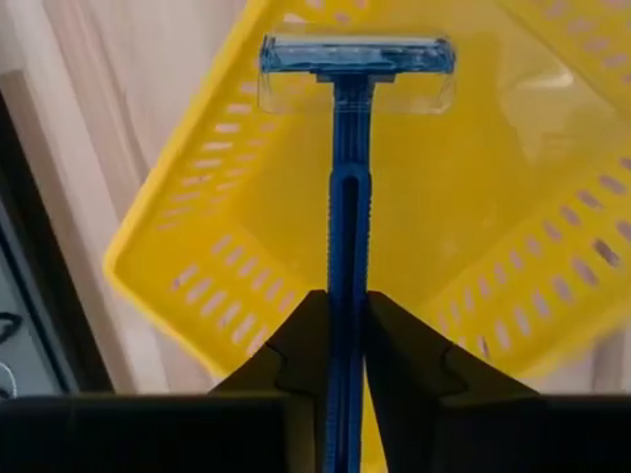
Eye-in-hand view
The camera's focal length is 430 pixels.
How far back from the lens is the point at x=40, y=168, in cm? Approximately 20.2 centimeters.
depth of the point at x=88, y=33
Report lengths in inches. 6.8 inches, roughly.
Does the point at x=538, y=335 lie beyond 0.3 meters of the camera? Nope.
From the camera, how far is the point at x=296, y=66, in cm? The camera is 8.7 centimeters from the point at x=296, y=66.
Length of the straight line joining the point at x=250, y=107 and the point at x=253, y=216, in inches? 2.1 inches
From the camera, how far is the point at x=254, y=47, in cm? 10.7 centimeters or so.
